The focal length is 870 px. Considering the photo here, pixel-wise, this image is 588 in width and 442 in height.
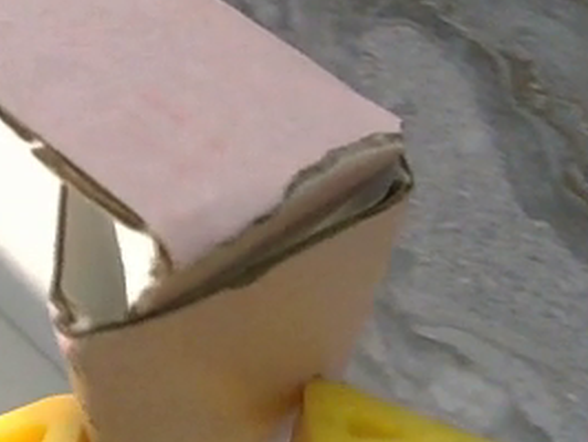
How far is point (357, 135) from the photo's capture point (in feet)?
0.229

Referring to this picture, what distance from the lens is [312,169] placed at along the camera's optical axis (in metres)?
0.068

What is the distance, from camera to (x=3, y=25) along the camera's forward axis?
7.3 centimetres

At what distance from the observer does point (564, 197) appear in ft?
1.034

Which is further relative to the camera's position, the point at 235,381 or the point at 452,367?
the point at 452,367

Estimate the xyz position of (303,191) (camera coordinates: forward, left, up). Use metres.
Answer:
(0.067, -0.001, 0.002)

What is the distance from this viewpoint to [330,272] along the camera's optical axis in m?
0.077

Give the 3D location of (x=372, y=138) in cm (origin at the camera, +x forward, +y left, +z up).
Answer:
(7.0, -0.6, 0.7)

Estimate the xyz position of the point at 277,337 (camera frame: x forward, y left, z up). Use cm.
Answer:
(8.0, 0.2, -1.0)

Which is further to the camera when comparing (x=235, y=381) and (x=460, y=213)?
(x=460, y=213)

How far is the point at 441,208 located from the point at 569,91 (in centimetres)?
6.6

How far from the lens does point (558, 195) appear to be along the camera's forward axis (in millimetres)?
316

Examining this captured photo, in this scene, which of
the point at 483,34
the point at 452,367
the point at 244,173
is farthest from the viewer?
the point at 483,34

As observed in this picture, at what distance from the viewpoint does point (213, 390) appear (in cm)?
8.0

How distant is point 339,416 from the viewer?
0.087 metres

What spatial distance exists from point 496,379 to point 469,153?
82 millimetres

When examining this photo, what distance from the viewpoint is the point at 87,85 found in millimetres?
69

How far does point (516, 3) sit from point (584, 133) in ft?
0.205

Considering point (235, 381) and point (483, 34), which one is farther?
point (483, 34)

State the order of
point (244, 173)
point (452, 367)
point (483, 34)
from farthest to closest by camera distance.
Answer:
point (483, 34) → point (452, 367) → point (244, 173)

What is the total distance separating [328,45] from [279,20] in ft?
0.084

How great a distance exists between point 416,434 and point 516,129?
260 millimetres
